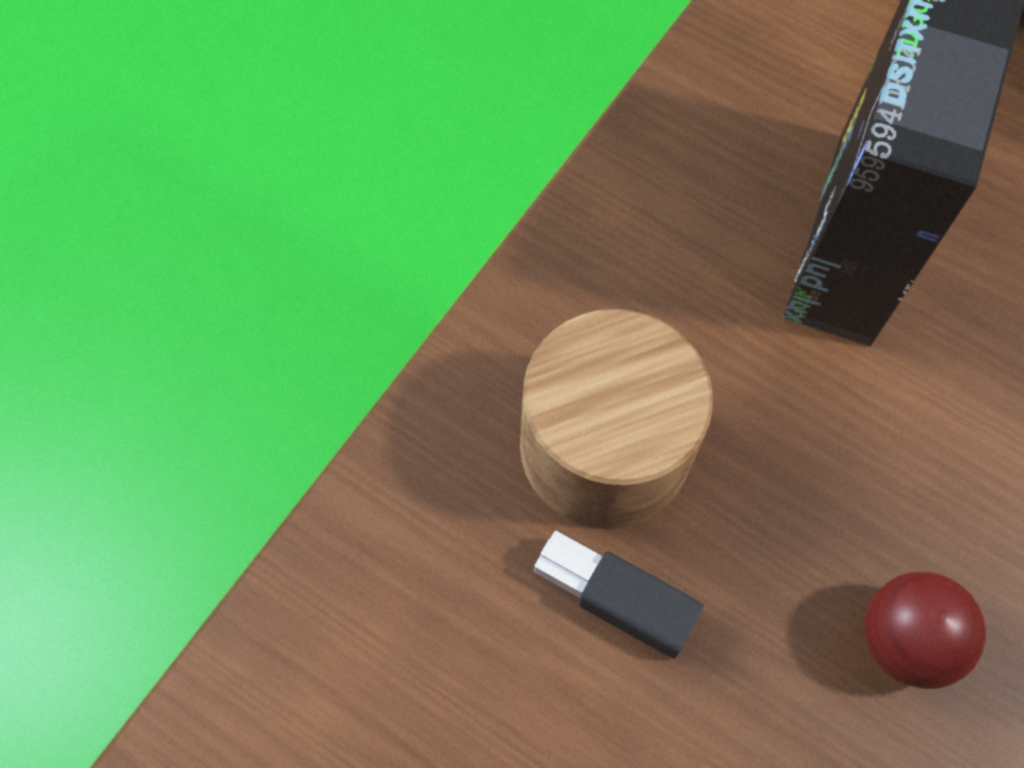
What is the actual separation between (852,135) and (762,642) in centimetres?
14.5

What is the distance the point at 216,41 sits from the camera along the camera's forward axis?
1.556 meters

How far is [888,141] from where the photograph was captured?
298 mm

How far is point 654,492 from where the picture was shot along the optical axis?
330 mm

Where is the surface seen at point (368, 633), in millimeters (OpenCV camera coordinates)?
(-39, 69, 341)

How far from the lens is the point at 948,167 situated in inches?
11.61

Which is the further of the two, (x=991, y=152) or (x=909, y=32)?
(x=991, y=152)

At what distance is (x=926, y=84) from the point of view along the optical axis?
30.4cm

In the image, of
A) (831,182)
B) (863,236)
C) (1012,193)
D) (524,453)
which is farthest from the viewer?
(1012,193)

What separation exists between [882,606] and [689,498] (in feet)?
0.204

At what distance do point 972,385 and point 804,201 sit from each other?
0.078 metres

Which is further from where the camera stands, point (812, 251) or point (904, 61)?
point (812, 251)

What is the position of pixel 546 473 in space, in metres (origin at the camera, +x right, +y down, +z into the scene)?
(0.009, 0.024, 0.333)

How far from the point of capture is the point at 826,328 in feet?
1.234

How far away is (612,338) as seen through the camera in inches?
13.06

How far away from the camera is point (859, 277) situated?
345mm
